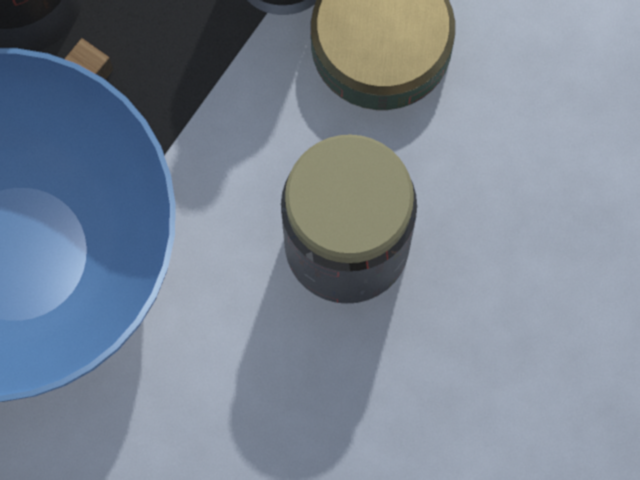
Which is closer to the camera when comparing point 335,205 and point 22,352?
point 335,205

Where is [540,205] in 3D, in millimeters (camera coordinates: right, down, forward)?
(130, -20, 944)

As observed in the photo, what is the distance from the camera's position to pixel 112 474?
2.968 feet

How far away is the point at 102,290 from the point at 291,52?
18.4 cm

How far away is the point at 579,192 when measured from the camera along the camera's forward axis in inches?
37.22

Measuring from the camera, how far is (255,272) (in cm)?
93.4

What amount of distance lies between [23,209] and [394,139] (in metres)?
0.222

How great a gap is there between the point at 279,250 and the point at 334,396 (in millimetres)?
92

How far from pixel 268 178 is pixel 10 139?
15.2cm

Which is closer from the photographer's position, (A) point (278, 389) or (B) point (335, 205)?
(B) point (335, 205)

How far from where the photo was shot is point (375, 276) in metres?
0.871

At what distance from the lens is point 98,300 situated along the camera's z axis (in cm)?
91.9

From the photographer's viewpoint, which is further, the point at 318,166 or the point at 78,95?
the point at 78,95

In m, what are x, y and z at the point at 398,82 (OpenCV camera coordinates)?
(0.045, -0.091, 0.926)

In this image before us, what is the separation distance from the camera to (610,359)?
0.920 metres

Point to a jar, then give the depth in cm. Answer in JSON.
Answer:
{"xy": [348, 218], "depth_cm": 83.3}

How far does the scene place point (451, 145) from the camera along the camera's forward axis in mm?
953

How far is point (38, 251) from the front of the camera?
0.933 metres
